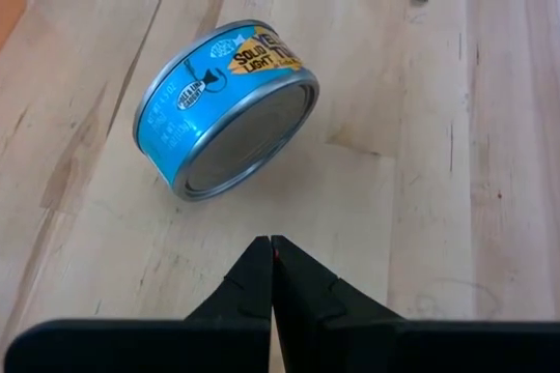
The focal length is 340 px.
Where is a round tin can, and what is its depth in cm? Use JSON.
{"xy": [224, 109], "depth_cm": 11.9}
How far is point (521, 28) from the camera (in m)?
0.245
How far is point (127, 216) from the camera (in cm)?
18.7
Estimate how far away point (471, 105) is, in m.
0.220
